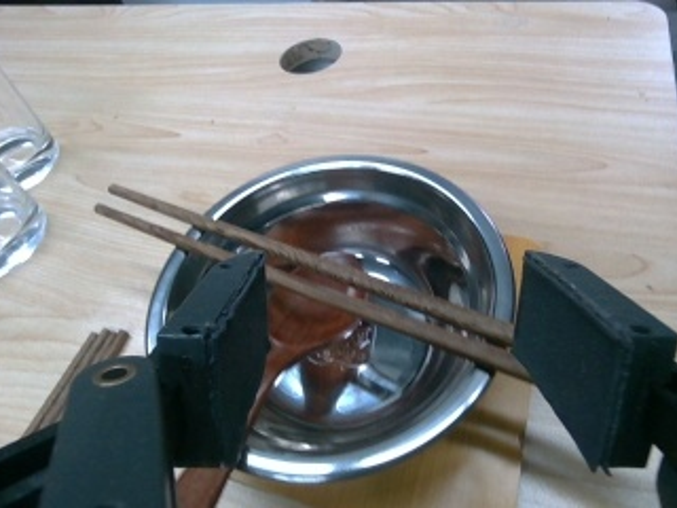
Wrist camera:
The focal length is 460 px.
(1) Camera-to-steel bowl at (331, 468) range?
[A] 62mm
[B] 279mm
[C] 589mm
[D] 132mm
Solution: [D] 132mm
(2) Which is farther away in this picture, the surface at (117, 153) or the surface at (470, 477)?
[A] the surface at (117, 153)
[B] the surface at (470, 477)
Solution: [A] the surface at (117, 153)
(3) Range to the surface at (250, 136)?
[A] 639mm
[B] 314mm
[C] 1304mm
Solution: [B] 314mm
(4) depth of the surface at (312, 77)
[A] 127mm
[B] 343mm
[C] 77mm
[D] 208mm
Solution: [B] 343mm
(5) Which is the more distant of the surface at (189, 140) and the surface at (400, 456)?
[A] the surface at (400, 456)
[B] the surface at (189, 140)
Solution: [B] the surface at (189, 140)
